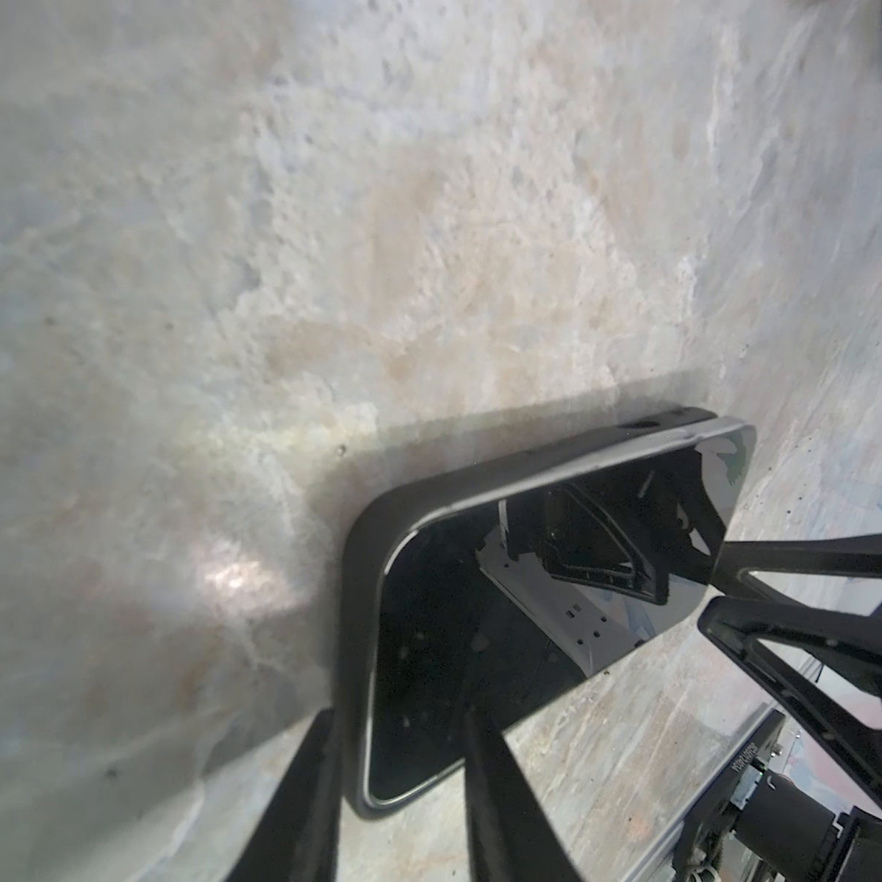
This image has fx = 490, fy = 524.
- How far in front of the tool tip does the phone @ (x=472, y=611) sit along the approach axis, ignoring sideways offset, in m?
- 0.017 m
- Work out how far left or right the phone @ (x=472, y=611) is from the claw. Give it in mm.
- right 16 mm
